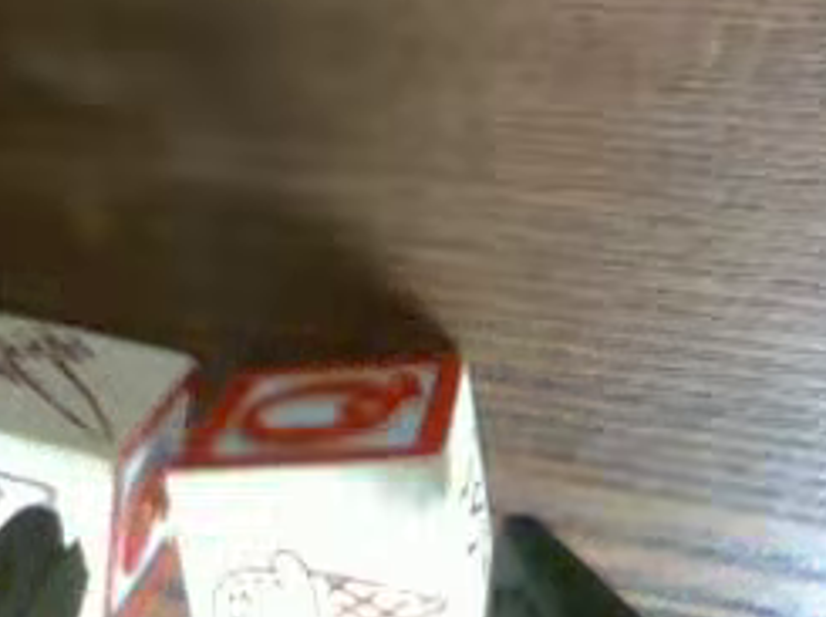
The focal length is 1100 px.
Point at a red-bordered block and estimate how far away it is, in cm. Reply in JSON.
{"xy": [342, 409], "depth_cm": 11.9}
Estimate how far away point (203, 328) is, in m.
0.140
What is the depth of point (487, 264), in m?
0.130
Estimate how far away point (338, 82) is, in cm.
13.0
